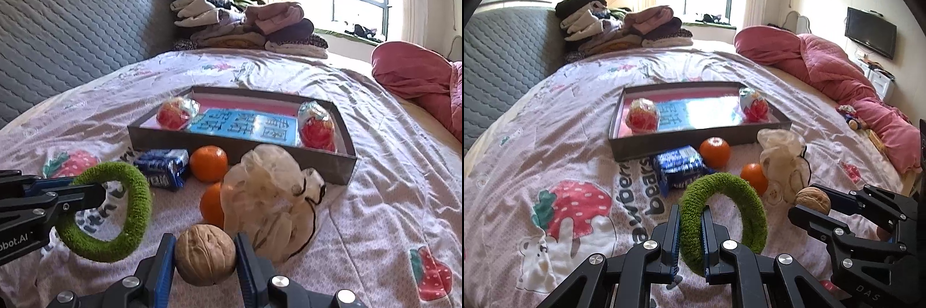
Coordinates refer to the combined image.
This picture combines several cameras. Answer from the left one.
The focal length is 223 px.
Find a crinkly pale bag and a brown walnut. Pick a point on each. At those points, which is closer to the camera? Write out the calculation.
Crinkly pale bag: at (266, 197), depth ≈ 15.5 cm
Brown walnut: at (205, 254), depth ≈ 9.9 cm
Compare the depths: 9.9 < 15.5
Answer: brown walnut
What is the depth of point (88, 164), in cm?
27.5
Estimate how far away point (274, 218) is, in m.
0.149
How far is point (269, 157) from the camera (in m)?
0.160
